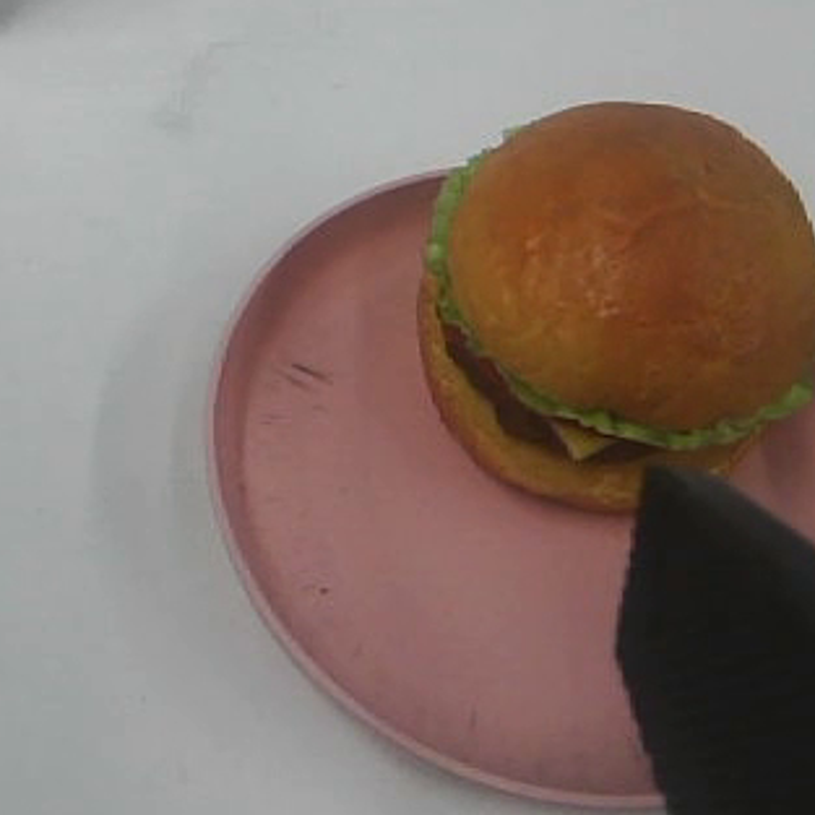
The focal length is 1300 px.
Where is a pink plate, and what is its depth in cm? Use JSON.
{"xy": [449, 602], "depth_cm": 36.4}
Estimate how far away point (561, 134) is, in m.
0.344
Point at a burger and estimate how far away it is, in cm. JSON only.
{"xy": [623, 303], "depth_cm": 31.3}
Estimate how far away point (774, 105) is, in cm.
50.6
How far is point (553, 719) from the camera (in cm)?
34.4
